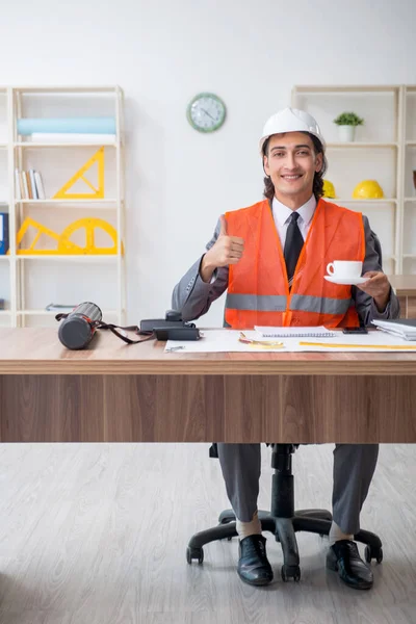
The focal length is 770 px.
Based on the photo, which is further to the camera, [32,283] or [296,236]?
[32,283]

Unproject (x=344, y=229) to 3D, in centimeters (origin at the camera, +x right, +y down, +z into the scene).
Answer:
(42, -26, 240)

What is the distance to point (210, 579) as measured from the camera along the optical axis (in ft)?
6.91

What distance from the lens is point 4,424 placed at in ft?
5.22

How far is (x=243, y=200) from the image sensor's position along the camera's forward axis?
512 cm

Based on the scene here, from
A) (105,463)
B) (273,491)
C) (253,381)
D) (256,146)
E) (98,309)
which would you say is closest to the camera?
(253,381)

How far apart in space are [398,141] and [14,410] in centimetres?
389

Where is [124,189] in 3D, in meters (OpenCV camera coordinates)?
(-0.55, -0.81, 5.12)

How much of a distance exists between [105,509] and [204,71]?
129 inches

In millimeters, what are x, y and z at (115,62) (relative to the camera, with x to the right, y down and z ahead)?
(-598, -1617, 5023)

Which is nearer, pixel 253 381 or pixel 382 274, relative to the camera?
pixel 253 381

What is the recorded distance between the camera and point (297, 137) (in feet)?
7.90

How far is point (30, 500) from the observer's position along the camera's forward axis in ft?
8.98

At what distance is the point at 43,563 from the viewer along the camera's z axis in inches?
86.8

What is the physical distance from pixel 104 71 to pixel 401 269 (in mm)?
2326

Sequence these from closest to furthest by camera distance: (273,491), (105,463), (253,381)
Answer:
(253,381), (273,491), (105,463)

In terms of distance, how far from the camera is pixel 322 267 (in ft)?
7.57

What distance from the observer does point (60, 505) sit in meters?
2.68

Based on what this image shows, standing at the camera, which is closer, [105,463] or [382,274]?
[382,274]

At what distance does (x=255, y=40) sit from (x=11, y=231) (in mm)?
1989

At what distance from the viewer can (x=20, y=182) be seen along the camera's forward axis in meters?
4.91

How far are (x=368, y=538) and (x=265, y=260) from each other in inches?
34.0

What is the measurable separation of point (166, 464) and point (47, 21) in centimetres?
321
